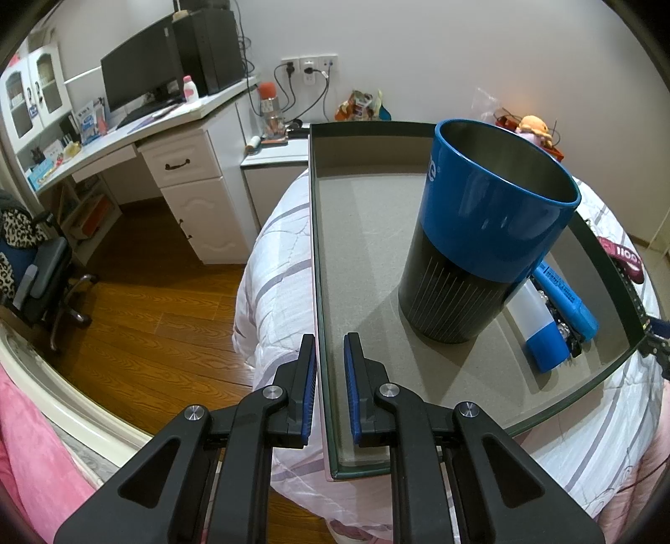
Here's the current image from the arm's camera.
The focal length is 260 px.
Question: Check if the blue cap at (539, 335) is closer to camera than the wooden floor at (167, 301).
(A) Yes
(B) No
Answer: (A) Yes

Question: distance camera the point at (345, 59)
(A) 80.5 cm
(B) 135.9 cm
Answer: (A) 80.5 cm

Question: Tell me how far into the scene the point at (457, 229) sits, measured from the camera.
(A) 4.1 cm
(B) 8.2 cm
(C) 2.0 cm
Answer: (B) 8.2 cm

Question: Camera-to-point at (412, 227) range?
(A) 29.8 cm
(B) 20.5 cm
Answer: (B) 20.5 cm

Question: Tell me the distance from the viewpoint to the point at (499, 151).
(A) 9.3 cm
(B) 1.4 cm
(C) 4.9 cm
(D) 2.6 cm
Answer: (A) 9.3 cm

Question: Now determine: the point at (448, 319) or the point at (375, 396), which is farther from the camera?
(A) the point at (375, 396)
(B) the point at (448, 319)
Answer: (B) the point at (448, 319)

